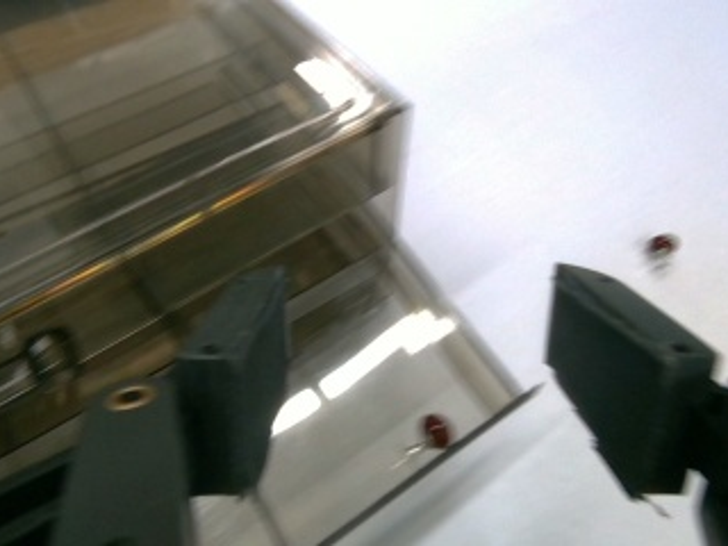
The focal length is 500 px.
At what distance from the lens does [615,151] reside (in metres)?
0.268

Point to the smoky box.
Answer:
(114,171)

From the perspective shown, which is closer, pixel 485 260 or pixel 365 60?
pixel 485 260

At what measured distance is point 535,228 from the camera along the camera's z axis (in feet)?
0.788

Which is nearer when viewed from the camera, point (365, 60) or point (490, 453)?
point (490, 453)

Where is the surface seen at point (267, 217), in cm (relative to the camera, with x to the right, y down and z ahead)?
(-2.5, -1.5, 13.0)

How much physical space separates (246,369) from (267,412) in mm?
15

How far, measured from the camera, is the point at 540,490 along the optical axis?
7.04 inches

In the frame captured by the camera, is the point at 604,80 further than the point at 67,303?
Yes

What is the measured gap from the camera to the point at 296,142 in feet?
0.406

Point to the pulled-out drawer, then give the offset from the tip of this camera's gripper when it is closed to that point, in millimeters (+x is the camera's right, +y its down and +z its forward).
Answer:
[385, 376], offset (-1, 35, 88)

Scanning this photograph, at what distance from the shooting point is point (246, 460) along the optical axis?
0.240 ft

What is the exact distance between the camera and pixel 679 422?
0.069 meters

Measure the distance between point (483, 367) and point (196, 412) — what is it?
0.500 ft

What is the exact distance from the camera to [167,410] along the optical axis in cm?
6.6

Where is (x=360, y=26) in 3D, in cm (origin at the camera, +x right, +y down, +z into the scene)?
(-0.2, -16.4, 32.7)

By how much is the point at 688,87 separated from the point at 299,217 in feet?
0.935

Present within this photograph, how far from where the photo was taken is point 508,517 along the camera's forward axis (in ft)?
0.571

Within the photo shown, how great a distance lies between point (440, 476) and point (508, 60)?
0.253m
